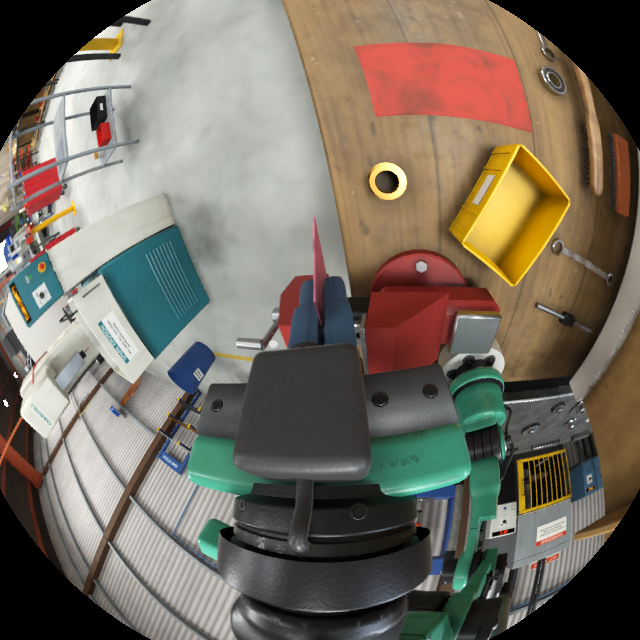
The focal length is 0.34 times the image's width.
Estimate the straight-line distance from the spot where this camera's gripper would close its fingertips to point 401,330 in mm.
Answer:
122

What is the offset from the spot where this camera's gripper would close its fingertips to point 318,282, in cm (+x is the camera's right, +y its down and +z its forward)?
(-0.3, -0.1, -2.2)

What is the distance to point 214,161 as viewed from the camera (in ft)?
3.46

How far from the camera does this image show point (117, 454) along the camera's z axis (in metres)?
2.55

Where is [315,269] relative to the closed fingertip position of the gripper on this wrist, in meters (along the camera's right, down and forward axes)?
(-0.005, -0.006, -0.028)

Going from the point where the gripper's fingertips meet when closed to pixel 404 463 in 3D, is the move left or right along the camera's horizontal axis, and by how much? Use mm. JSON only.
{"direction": "right", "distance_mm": 17}

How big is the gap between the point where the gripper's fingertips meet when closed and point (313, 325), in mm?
40

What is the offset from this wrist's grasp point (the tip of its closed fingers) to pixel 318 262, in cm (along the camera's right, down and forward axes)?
(-0.3, -1.4, -0.9)

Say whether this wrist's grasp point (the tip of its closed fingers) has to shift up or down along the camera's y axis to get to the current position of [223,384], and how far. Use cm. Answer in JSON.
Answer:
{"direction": "down", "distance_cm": 3.9}

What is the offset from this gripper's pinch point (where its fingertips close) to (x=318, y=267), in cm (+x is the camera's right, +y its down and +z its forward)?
(-0.3, -1.1, -1.3)

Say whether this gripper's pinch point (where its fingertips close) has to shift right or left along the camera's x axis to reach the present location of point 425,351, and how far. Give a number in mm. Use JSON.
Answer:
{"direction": "right", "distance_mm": 139}

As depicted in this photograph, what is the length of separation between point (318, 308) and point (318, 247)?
0.06 meters

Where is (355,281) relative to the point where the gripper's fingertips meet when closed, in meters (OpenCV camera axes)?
(0.058, -0.048, 0.239)

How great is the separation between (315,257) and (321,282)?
1.8 cm

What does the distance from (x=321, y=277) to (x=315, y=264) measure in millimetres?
23

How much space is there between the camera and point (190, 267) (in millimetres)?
1621

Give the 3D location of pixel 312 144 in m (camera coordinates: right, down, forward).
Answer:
(-0.040, -0.936, 0.900)

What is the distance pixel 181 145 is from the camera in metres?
0.99

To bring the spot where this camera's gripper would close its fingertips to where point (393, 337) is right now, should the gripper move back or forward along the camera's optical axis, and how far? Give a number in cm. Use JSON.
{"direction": "forward", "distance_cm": 8.6}

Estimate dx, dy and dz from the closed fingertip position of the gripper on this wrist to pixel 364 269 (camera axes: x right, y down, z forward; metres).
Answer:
(0.071, -0.065, 0.220)
